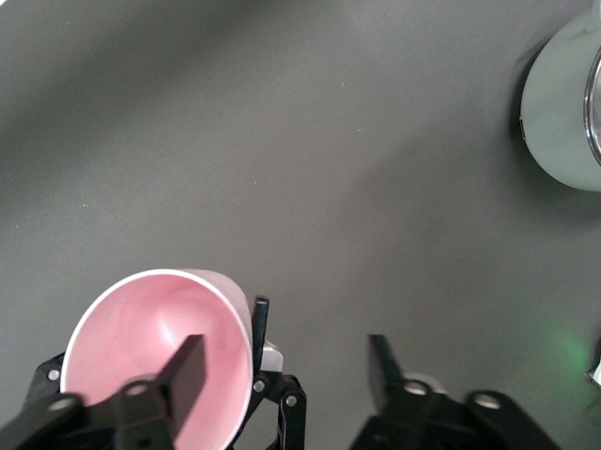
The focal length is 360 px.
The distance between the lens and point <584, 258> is 575 millimeters.
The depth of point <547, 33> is 495 millimeters.
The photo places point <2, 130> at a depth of 485 millimeters.
